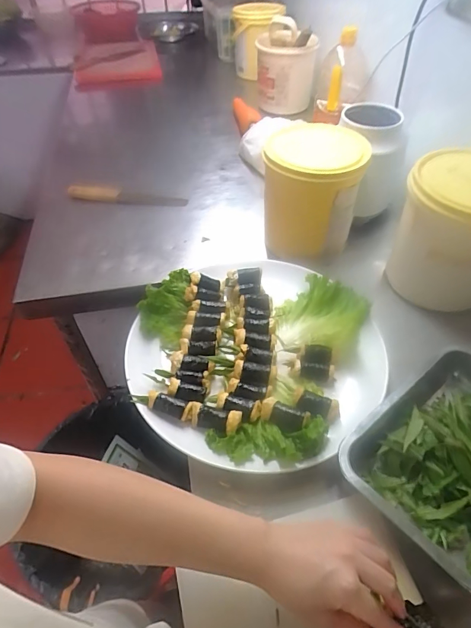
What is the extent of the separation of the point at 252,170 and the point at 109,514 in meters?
0.849

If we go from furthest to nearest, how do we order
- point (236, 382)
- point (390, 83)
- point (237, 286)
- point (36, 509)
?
point (390, 83)
point (237, 286)
point (236, 382)
point (36, 509)

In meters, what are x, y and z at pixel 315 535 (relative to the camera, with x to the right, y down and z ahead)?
(0.069, 0.192, 0.344)

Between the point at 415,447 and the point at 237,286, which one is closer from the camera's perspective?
the point at 415,447

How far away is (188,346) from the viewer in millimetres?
551

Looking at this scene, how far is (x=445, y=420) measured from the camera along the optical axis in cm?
45.4

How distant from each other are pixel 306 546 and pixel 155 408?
22.9cm

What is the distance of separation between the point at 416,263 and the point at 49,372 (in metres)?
1.460

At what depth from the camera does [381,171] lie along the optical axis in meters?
0.727

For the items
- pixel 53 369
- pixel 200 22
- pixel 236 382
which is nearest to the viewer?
pixel 236 382

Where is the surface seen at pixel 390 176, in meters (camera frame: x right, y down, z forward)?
(0.290, -0.257, 0.741)

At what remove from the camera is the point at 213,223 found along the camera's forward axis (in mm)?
832

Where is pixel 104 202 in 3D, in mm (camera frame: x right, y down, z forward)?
(-293, -248, 884)

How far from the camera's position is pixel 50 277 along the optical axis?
71.3 centimetres

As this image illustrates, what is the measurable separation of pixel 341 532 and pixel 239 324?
298 millimetres

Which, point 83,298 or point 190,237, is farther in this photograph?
point 190,237

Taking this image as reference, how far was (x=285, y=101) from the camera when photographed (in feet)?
3.659

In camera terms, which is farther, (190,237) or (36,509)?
(190,237)

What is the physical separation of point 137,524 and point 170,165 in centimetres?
107.7

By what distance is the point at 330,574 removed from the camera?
1.028ft

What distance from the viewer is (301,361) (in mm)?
528

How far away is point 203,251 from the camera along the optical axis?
2.584 ft

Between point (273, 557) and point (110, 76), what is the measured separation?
4.807ft
